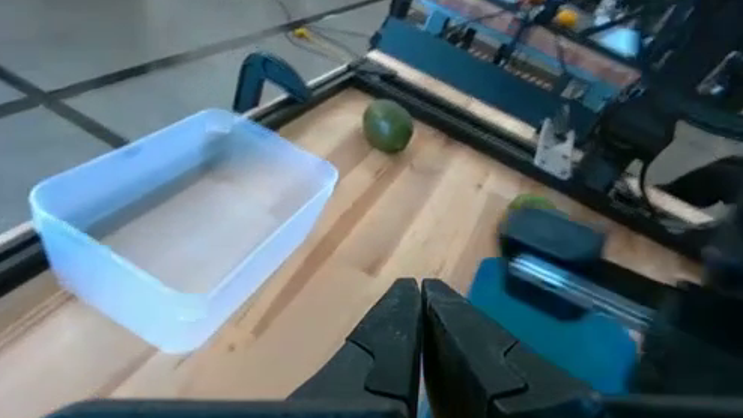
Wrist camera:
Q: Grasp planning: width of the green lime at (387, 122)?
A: about 5.9 centimetres
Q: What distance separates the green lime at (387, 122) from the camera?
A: about 57.5 centimetres
